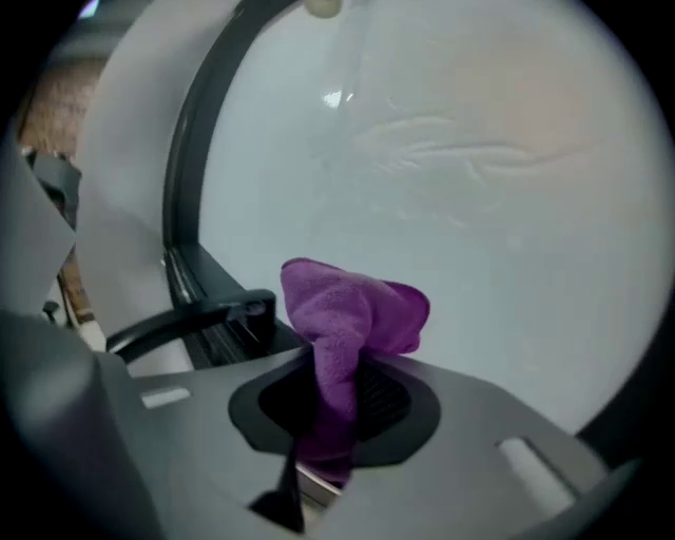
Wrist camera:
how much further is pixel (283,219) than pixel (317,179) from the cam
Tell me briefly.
Depth difference is 3.3 centimetres.

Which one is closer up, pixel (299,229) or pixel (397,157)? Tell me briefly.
Pixel (397,157), I think.

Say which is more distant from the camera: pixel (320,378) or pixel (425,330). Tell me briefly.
Pixel (425,330) is the farther one.

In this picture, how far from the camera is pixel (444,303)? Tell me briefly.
Close to 10.9 centimetres.

